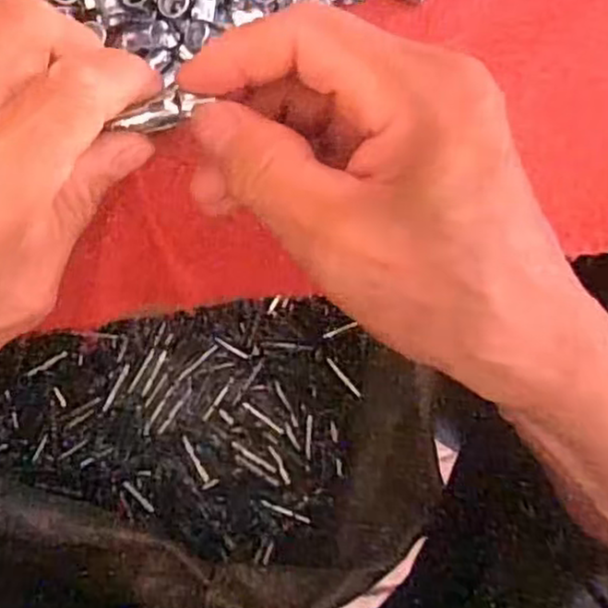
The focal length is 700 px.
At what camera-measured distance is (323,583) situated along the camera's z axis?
19.18 inches

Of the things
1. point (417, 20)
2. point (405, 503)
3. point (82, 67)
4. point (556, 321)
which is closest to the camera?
point (82, 67)

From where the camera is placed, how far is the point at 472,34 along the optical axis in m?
0.290

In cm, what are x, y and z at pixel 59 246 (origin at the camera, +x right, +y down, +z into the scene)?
(-7.1, -1.7, 19.6)

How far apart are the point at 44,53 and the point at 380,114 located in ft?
0.305

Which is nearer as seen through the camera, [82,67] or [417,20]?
[82,67]

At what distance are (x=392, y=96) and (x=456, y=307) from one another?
5.6cm

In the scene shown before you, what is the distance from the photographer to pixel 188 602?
0.489 meters

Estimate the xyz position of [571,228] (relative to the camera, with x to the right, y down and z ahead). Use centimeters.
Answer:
(10.2, -3.4, 30.2)

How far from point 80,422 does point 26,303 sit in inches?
15.75

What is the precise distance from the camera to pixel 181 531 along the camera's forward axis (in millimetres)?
587

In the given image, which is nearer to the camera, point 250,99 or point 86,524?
point 250,99

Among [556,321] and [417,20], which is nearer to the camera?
[556,321]

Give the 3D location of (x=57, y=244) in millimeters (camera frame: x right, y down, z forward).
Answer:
(-72, -17, 195)

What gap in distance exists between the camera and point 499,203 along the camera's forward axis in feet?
0.615

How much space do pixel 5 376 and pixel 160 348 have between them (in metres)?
0.127

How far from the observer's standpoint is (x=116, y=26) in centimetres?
24.8

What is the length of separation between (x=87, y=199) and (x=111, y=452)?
0.415 meters

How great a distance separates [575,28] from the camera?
293 millimetres

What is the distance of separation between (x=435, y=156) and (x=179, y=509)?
469mm

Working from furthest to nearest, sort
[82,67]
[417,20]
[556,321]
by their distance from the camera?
[417,20] → [556,321] → [82,67]

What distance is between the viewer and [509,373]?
20.5 cm

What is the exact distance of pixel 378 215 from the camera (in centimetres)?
18.7
